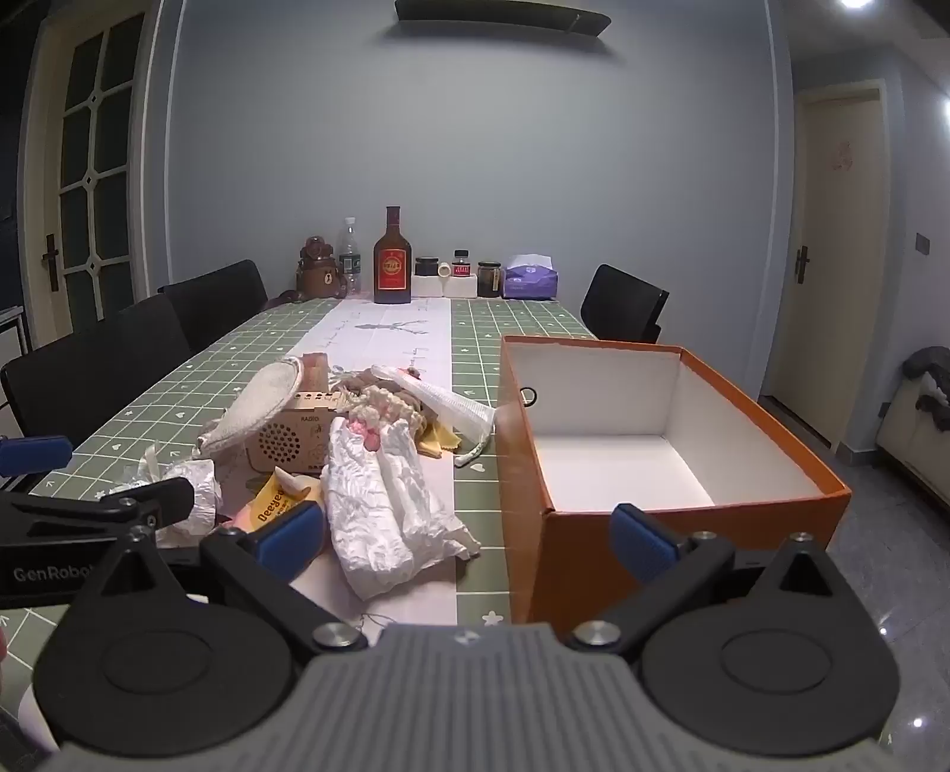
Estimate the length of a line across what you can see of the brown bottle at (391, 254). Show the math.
Physical size: about 9.6 cm
Endpoints: (373, 254), (411, 254)
Apparent size = 411 - 373 = 38 px
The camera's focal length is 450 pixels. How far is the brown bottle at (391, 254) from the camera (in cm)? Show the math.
Distance = focal length * physical size / apparent size = 450 * 9.6 / 38 = 113.7 cm
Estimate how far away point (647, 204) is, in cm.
120.1
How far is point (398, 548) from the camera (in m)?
0.289
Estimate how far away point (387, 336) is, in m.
0.855
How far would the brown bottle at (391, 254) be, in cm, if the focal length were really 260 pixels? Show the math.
Distance = focal length * physical size / apparent size = 260 * 9.6 / 38 = 65.7 cm
